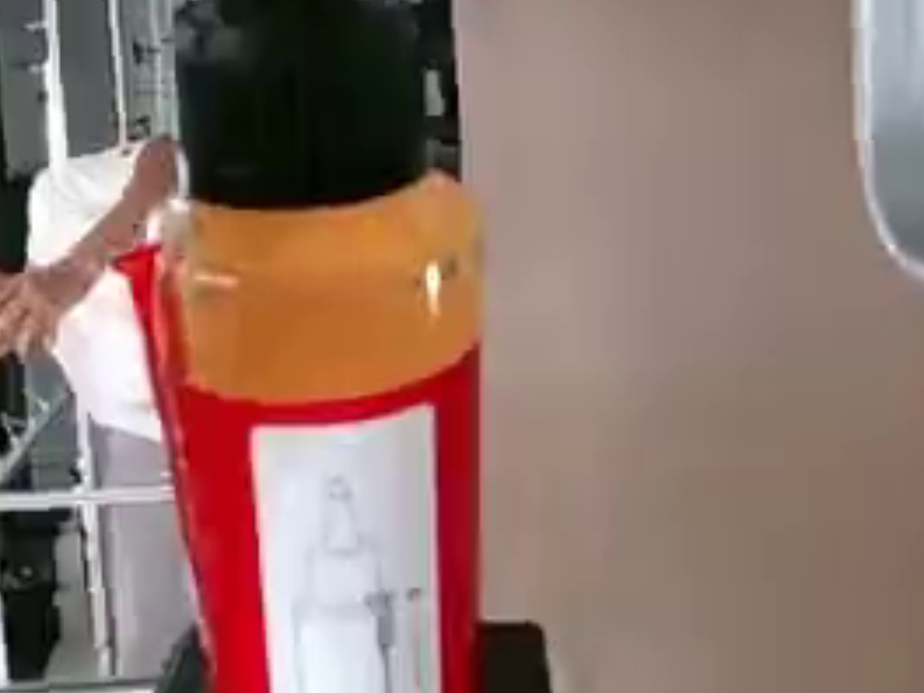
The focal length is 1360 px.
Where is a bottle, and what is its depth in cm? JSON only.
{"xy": [320, 250], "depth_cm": 11.2}
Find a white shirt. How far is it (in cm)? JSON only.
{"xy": [103, 344], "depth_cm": 206.3}
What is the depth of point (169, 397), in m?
0.120
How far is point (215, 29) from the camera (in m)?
0.111
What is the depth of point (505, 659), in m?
0.137
